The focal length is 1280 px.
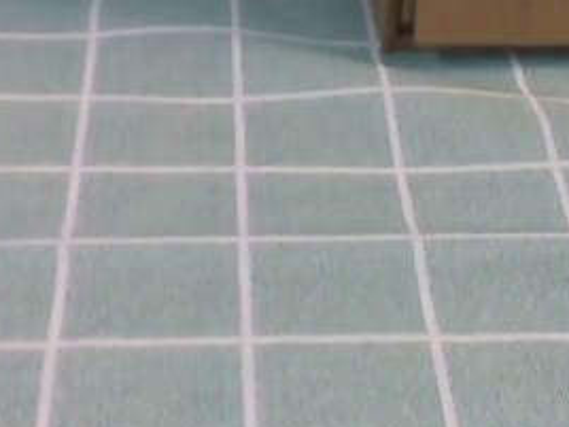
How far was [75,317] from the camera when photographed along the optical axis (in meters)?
0.321

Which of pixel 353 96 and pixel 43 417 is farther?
pixel 353 96

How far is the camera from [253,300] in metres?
0.328

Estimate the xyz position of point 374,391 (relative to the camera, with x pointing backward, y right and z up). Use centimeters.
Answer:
(-30.2, 2.1, -4.2)

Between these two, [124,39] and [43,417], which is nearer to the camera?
[43,417]

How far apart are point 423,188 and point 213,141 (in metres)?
0.065

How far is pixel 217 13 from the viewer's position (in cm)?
45.1

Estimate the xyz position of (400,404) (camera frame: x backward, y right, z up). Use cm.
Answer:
(-29.9, 2.7, -4.5)

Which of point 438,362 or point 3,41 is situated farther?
point 3,41

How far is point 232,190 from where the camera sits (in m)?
0.368

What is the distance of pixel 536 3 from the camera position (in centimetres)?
41.9

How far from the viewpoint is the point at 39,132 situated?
15.30 inches

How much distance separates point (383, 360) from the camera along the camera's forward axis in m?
0.311

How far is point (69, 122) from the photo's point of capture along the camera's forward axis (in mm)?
394

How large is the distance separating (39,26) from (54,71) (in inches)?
1.15

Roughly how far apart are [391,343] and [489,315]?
0.093 feet

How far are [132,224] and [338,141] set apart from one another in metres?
0.073

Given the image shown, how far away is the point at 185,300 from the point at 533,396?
0.091 metres

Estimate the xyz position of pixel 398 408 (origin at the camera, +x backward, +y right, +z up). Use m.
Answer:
(-0.298, 0.026, -0.046)

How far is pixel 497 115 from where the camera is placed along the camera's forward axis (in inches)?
15.94

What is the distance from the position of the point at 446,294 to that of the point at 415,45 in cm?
12.8
